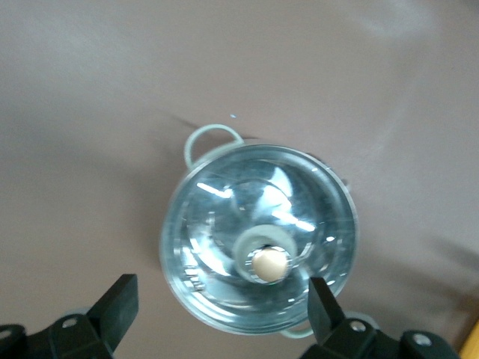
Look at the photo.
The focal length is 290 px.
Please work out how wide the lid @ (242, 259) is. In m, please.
Close to 0.239 metres.
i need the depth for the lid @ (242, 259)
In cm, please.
Around 30.7 centimetres.
